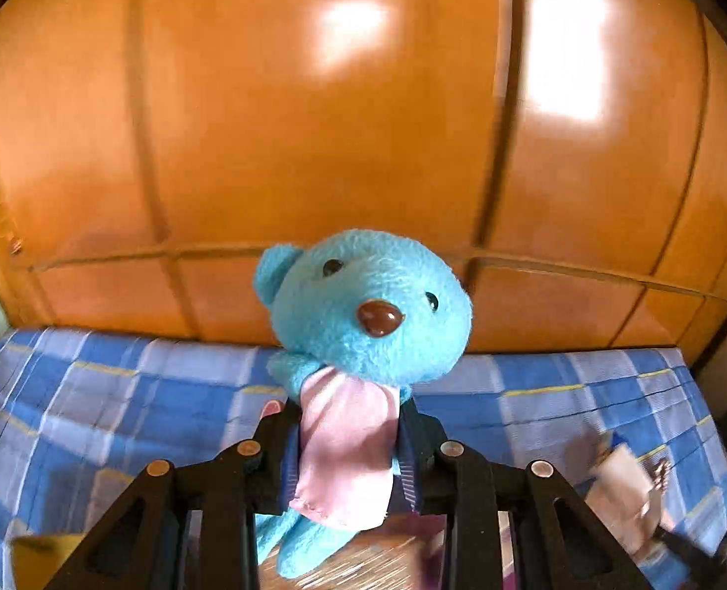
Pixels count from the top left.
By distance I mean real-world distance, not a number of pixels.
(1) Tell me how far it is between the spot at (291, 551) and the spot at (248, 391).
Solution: approx. 29.1 cm
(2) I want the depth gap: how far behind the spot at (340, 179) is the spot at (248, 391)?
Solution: approx. 7.2 cm
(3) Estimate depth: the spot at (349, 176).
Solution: approx. 27.8 cm
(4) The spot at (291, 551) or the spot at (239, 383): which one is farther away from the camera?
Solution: the spot at (239, 383)
